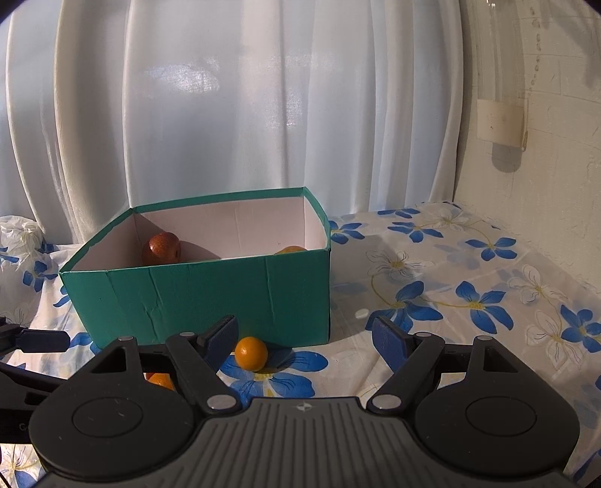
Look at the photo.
> How far away does the plastic tube at (500, 75) sit from the point where this was shot? (Unit: inches)
13.4 inches.
> Please report the distance between the lens and the small orange at (251, 354). (Unit: inches)
9.1 inches.
> How far is point (115, 355) to the small orange at (251, 354)? (Unit: inches)
6.7 inches.
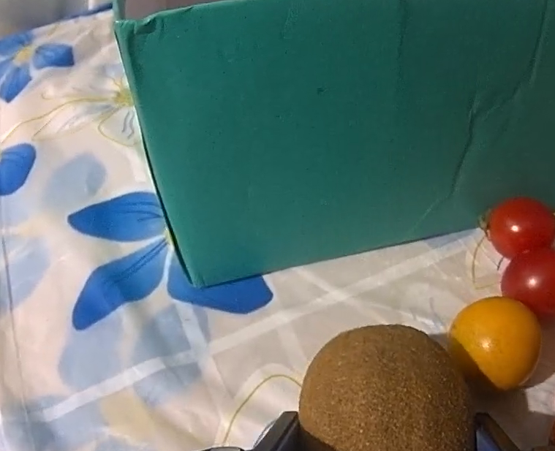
> How far away does the brown kiwi at (385, 419) sit from the point where this was shot? (Unit: inches)
4.6 inches.
> Please report the distance between the lens and the teal cardboard box at (418, 104). (Unit: inches)
6.4 inches.
> How far is the teal cardboard box at (418, 104) to the brown kiwi at (385, 419)? (Unit: inches)
3.7 inches.
